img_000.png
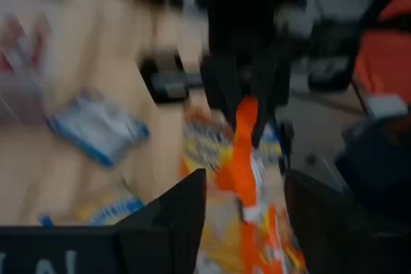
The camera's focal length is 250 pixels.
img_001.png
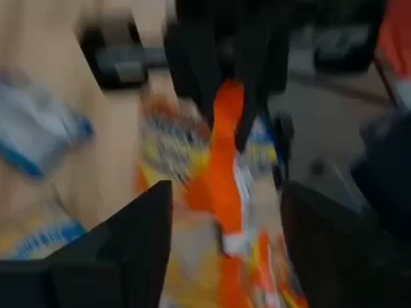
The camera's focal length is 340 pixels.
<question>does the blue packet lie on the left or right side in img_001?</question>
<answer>Left.</answer>
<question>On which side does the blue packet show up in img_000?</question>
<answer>Left.</answer>
